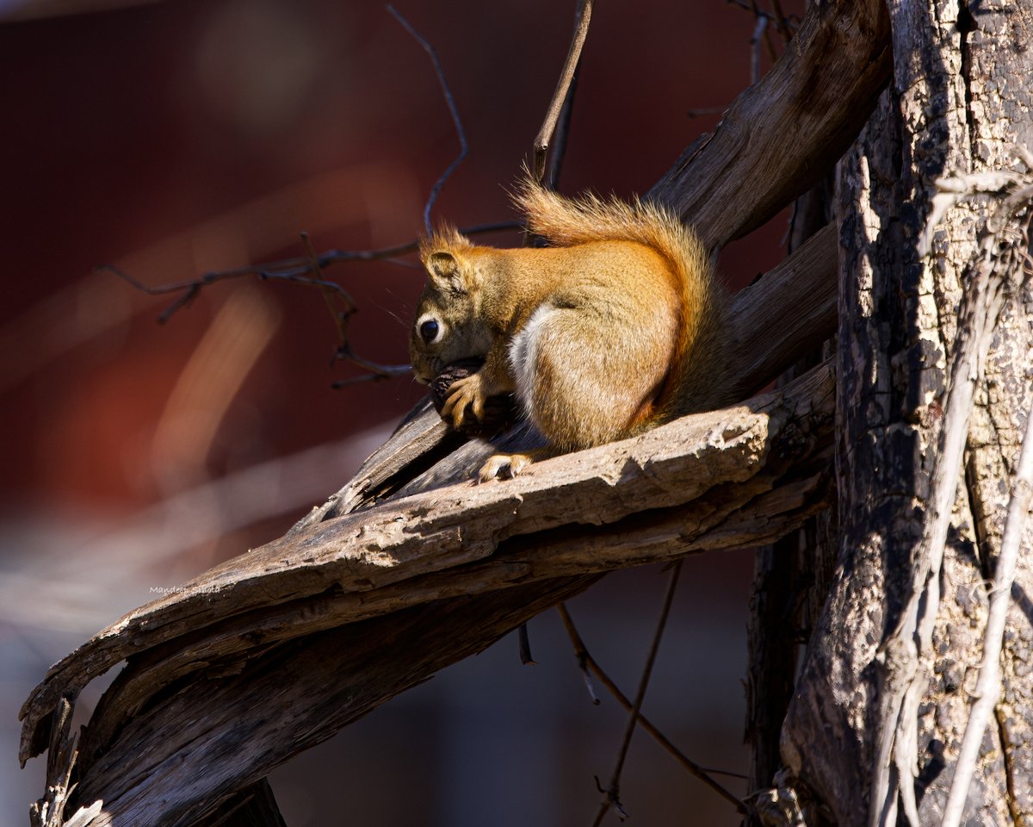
Input: Depth to the curved twig at pixel (x=642, y=720), please. I need it in centimeters. Return JSON.
Output: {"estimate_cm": 60.9}
Input: Please report the distance between the lens and the thin bare twig at pixel (x=303, y=277). I need it in centimeters. Return JSON.
Output: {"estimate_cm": 77.4}
